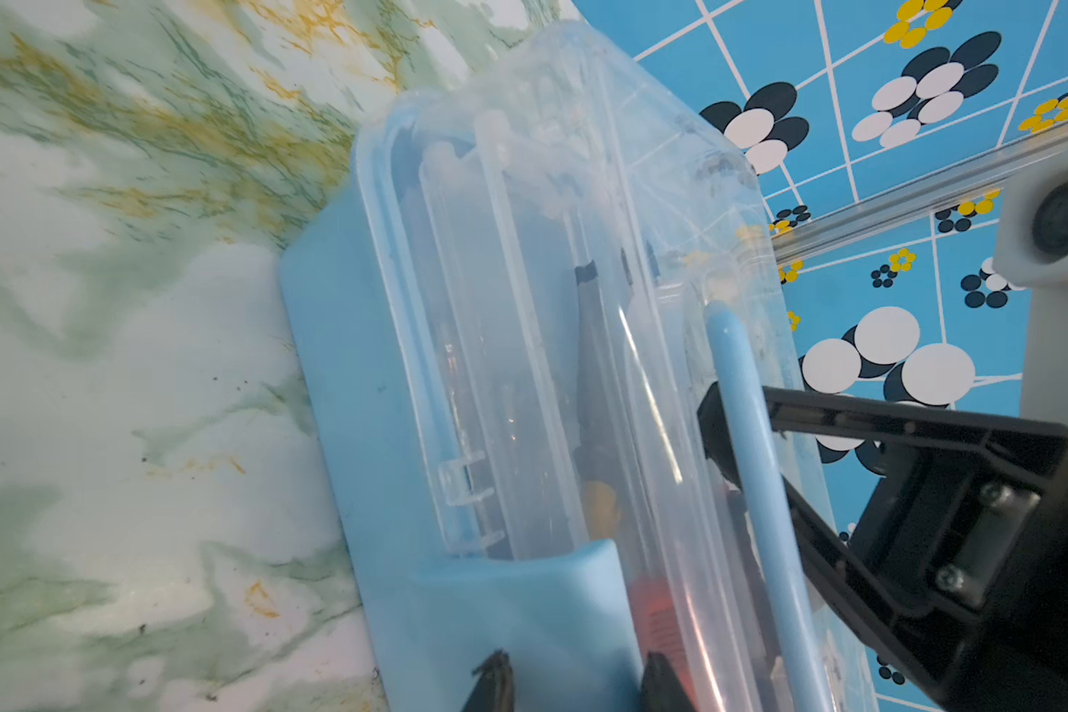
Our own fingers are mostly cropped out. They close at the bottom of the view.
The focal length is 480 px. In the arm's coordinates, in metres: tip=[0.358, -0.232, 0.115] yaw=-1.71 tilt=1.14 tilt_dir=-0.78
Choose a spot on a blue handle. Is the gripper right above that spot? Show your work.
Blue handle: at (739, 383)
Where the gripper would land: (571, 680)
Gap right in the image ≈ 0.020 m
Gap up in the image ≈ 0.056 m
Image right, in the arm's axes = (cos(yaw), sin(yaw)) = (cos(-1.71), sin(-1.71)) = (-0.139, -0.990)
Image up, in the arm's axes = (-sin(yaw), cos(yaw)) = (0.990, -0.139)
Move = gap right × image right + gap up × image up = 0.020 × (-0.139, -0.990) + 0.056 × (0.990, -0.139) = (0.053, -0.028) m
New position = tip + move = (0.358, -0.232) + (0.053, -0.028) = (0.411, -0.260) m
Distance to move = √(0.053² + (-0.028)²) = 0.060 m
Lined up (within 0.02 m)? 0.060 ≥ 0.02, so no
